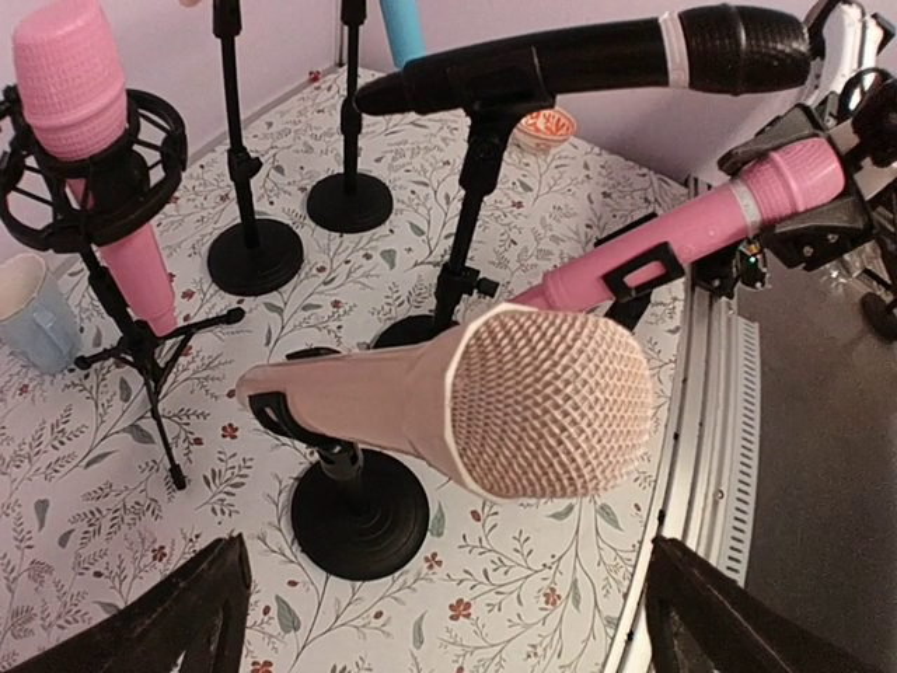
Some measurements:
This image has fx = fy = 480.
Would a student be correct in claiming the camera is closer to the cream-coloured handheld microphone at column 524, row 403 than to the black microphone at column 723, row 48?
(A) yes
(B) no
(A)
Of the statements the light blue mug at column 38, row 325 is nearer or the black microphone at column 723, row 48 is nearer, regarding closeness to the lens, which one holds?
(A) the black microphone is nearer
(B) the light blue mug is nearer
(A)
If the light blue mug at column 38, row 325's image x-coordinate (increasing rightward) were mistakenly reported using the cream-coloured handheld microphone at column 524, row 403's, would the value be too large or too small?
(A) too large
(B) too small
(A)
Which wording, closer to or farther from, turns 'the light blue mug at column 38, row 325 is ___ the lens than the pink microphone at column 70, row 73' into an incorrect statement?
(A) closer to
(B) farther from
(A)
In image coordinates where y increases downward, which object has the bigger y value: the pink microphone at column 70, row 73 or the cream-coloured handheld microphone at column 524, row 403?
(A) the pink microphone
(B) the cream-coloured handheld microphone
(B)
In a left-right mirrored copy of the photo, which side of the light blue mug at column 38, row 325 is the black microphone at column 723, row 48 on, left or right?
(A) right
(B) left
(B)
